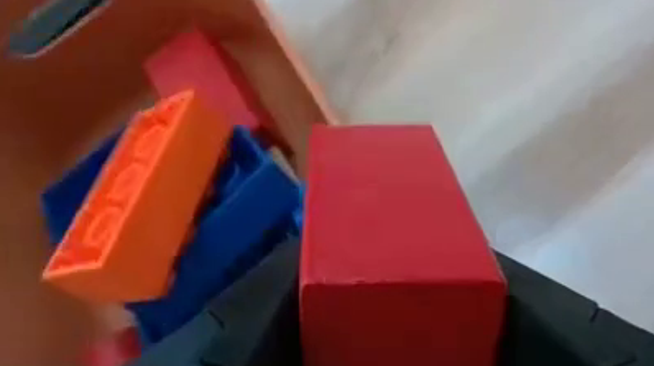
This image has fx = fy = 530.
Determine whether the orange block located at column 125, row 235 or the red block located at column 403, row 286 is closer to the camera.
Options: the red block | the orange block
the red block

